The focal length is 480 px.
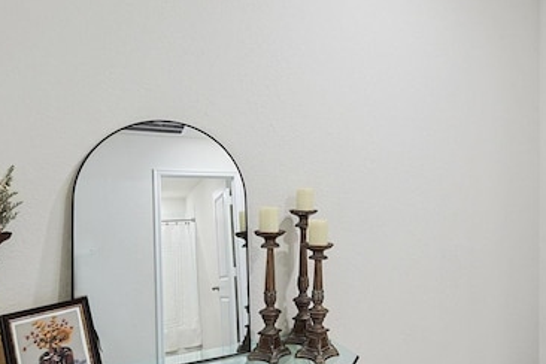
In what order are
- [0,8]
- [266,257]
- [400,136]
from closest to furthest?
1. [0,8]
2. [266,257]
3. [400,136]

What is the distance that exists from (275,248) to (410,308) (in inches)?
36.1

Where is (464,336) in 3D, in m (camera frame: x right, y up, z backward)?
(1.10, -0.88, -2.57)

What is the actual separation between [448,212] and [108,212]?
172 cm

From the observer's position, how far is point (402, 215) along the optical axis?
2.38 metres

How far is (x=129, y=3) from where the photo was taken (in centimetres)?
187

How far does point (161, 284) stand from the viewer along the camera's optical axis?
1846 millimetres

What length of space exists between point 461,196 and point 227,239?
1.40 meters

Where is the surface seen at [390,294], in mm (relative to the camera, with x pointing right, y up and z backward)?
(597, -571, -2332)

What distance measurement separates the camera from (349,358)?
1831 millimetres

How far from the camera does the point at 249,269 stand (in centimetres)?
202

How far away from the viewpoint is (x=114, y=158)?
1816mm

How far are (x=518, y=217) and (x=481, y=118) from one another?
0.68 m

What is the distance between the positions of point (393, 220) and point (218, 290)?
0.95 m

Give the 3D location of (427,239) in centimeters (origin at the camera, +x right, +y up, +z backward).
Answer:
(83, -31, -246)

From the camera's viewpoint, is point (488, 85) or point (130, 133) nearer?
point (130, 133)

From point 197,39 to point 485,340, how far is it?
2258 mm

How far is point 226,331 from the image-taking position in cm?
193

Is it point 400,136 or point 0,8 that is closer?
point 0,8

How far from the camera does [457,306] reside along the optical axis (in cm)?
255

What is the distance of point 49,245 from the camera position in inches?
68.6

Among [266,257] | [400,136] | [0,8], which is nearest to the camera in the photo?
[0,8]

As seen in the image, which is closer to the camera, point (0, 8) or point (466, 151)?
point (0, 8)
